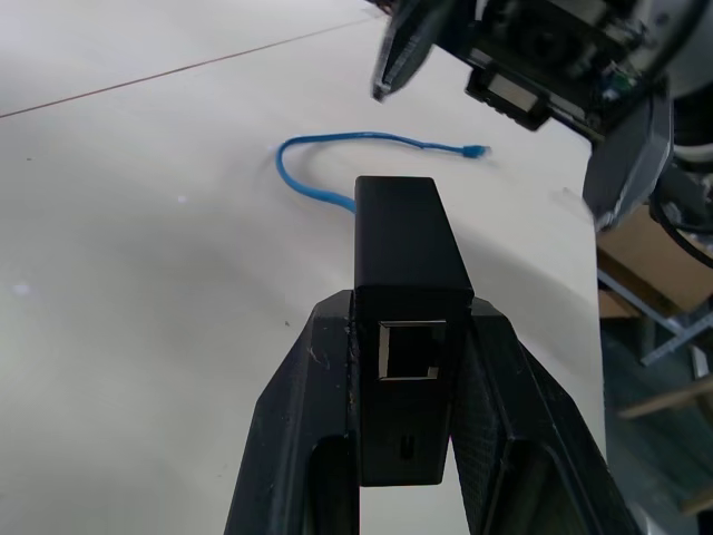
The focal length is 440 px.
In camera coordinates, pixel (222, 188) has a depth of 26 cm.
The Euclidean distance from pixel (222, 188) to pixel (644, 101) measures 21 cm.
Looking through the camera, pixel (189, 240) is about 22 cm away.
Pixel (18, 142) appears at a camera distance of 22 cm.
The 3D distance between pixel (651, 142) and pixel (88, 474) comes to 20 cm.
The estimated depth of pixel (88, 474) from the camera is 14 cm.
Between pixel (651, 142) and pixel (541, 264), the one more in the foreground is pixel (651, 142).
